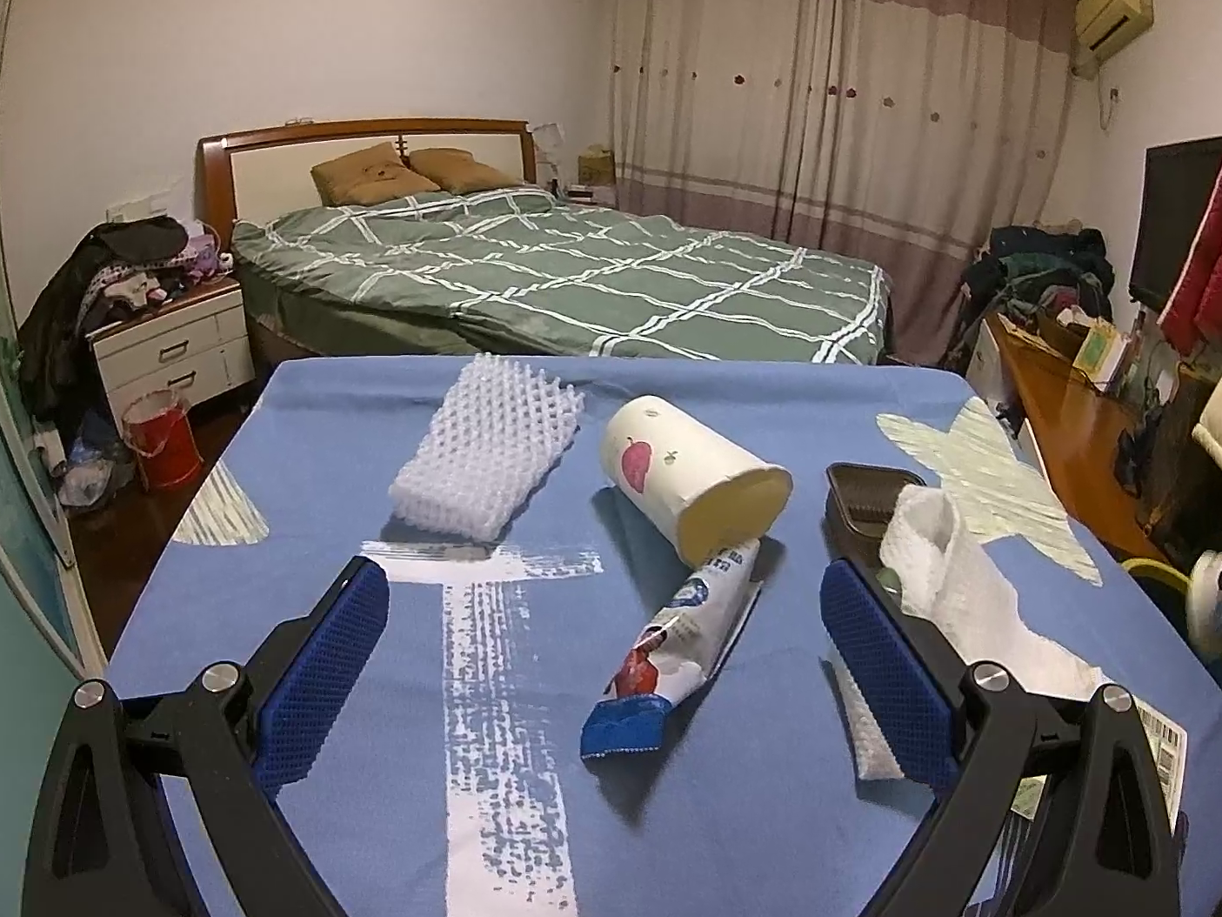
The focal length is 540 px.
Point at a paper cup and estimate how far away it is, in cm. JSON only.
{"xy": [697, 486], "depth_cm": 22.9}
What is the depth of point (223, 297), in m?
1.43
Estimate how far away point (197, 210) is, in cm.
152.0
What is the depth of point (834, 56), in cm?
226.8
